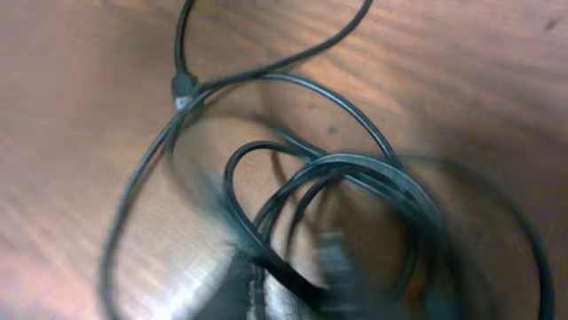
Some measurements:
> What's the camera's distance to the spot at <473, 36>?
About 18.0 cm.
> Could you work out the distance between the spot at <473, 36> and the spot at <540, 106>?
About 5.7 cm.
> Find the distance between the spot at <452, 39> and the camera.
About 18.1 cm.
